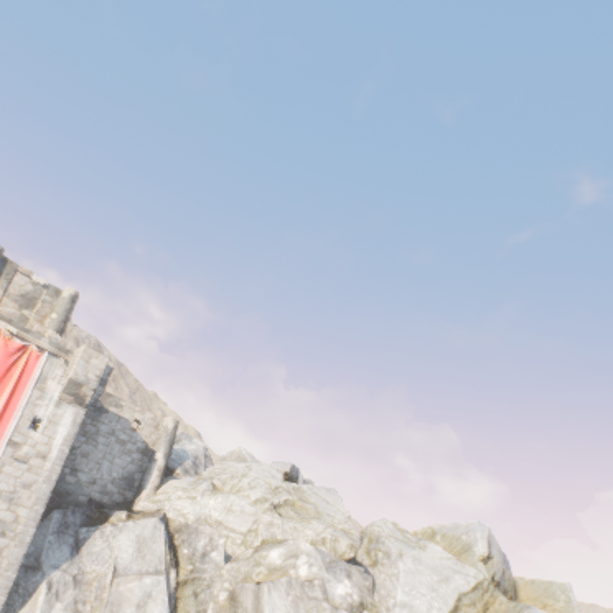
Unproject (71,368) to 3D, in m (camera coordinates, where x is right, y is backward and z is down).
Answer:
(-11.83, -25.49, 3.25)

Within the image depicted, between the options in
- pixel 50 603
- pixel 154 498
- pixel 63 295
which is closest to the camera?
pixel 50 603

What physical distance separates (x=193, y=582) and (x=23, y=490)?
9.91 meters

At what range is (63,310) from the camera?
3110 centimetres

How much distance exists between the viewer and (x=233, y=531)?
28.3 m

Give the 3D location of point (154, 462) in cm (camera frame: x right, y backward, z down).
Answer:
(-917, -2990, 948)

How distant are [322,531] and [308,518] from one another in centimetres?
192

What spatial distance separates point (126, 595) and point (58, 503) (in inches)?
246

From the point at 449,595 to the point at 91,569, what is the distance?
17726 millimetres

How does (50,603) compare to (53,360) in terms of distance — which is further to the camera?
(53,360)

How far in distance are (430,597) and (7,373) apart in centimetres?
2273

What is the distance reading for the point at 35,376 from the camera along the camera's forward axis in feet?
79.4

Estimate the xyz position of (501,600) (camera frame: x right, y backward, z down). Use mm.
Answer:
(9829, -25237, 14945)

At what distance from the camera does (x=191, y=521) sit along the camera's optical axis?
28362 millimetres

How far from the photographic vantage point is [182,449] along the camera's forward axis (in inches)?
1323

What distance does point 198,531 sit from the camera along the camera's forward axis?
2799cm

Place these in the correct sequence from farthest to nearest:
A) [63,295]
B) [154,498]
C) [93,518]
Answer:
[63,295], [154,498], [93,518]

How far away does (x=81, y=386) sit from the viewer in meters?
25.3

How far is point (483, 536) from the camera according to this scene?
28.0 meters

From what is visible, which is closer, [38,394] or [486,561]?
[38,394]

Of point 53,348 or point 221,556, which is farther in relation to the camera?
point 221,556

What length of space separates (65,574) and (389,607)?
15.7 metres

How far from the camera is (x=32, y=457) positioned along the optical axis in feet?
75.3
